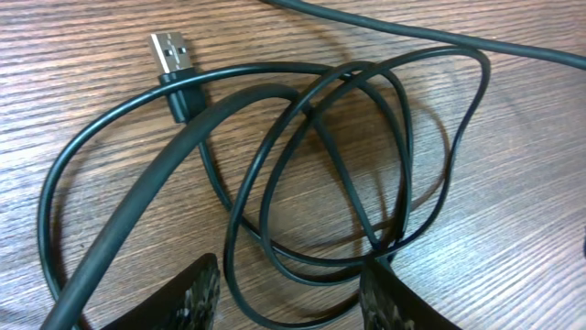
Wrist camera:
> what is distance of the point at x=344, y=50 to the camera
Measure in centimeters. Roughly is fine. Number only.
14
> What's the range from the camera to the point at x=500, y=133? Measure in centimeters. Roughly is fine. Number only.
19
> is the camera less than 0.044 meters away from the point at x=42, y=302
no
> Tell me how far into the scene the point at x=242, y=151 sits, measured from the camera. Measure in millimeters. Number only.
124
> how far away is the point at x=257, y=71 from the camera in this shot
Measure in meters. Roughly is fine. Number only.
0.12
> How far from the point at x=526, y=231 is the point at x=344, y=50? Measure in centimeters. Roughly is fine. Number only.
19
